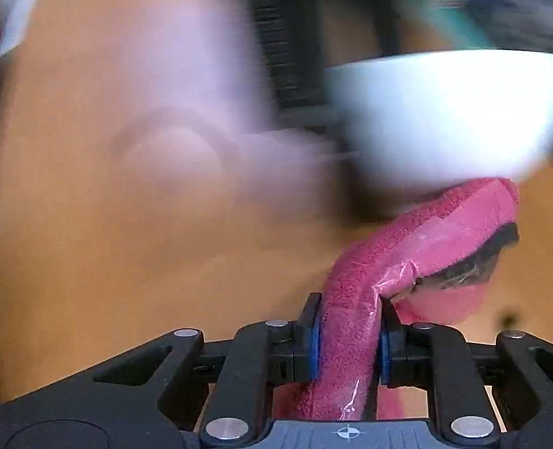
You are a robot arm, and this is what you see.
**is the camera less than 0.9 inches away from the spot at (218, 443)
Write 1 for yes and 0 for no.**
0

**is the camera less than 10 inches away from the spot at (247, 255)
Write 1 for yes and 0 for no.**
1

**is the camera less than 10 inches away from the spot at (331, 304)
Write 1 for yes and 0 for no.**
1

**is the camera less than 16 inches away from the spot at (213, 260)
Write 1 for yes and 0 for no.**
1

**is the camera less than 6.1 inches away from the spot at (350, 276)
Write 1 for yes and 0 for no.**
1

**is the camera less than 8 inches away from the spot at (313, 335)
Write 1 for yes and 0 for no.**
1

